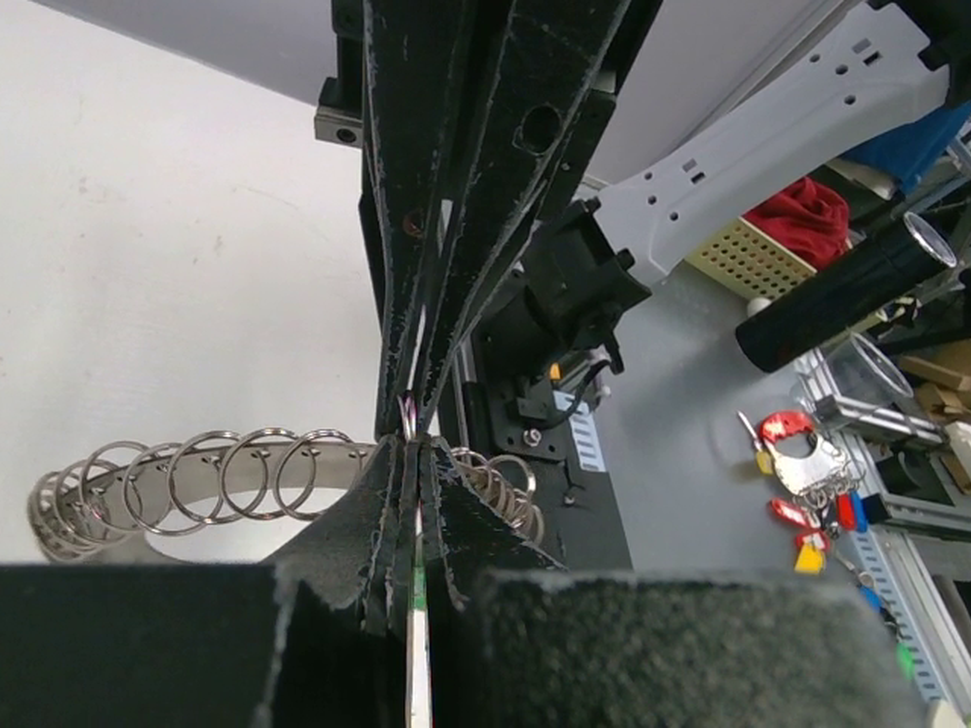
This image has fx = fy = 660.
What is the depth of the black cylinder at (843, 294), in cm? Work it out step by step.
Actual size ≈ 6.5 cm
Edges: (827, 267), (859, 321)
Apparent size = √((859 - 827)² + (321 - 267)²) = 63 px
Distance from the camera = focal length · actual size / apparent size = 660 · 6.5 / 63 = 68.1 cm
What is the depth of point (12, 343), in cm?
36.3
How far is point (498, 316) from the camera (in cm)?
53.5
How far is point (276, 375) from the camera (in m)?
0.438
